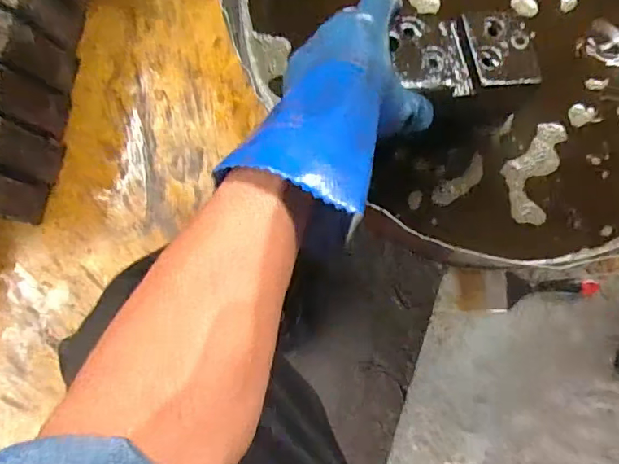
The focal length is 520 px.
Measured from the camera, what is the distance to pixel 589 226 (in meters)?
0.59

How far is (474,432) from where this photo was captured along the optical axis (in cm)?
76.4

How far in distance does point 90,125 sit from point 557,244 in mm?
771

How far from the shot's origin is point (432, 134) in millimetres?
523

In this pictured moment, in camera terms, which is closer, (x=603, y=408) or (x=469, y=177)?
(x=469, y=177)

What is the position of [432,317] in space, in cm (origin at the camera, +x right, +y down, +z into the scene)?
(19.3, 13.4, 78.9)

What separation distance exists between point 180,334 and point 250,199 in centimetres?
9.1

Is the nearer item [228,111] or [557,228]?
[557,228]

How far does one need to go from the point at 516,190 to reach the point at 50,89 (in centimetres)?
74.9

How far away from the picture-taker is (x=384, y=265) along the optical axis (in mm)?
807

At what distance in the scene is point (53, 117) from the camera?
0.90 metres

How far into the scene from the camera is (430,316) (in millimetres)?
792

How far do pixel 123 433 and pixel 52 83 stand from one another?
810mm

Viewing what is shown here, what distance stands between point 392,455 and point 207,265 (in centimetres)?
61.7

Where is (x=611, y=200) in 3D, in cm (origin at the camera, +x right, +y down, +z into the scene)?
(34.6, -3.6, 57.0)

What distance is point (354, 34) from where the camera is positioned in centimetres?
38.5

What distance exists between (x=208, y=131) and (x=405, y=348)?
488 mm

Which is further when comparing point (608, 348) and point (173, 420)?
point (608, 348)

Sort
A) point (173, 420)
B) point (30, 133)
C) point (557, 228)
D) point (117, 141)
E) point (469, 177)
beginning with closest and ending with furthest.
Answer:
point (173, 420), point (469, 177), point (557, 228), point (30, 133), point (117, 141)

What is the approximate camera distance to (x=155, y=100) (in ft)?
3.07

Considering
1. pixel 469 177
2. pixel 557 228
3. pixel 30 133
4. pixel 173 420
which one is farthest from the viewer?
pixel 30 133

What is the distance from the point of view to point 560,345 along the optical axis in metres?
0.75

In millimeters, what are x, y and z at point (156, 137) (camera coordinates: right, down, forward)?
(-258, -160, 932)
